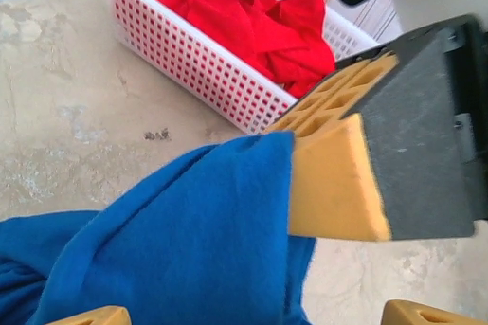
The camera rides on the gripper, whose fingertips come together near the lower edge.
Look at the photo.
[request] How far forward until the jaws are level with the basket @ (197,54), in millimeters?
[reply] Close to 359 millimeters.
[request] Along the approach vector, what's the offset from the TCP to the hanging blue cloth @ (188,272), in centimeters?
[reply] The hanging blue cloth @ (188,272) is 1.1 centimeters ahead.
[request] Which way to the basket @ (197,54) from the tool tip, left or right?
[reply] The basket @ (197,54)? left.
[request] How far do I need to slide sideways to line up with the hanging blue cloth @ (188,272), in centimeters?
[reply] It's 1.8 centimeters left.
